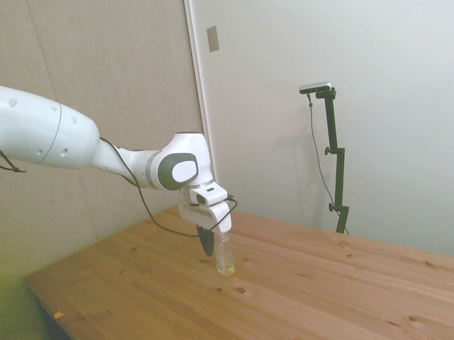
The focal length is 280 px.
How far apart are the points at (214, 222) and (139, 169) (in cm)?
22.1
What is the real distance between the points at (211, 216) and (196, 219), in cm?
7.5
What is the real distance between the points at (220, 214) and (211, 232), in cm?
10.8
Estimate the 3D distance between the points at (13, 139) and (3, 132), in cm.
1.5
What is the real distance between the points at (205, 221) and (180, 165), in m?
0.179
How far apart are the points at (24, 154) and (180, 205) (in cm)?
43.9
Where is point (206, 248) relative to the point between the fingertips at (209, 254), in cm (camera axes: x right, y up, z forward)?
-0.7, 2.1, -1.8
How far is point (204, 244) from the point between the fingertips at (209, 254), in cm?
3.7
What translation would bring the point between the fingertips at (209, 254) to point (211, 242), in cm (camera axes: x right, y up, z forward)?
0.5, 3.9, -2.0
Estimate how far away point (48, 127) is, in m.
0.427
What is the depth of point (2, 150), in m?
0.404
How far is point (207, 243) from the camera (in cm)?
76.1
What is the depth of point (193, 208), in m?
0.762
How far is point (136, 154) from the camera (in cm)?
68.7
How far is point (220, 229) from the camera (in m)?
0.678
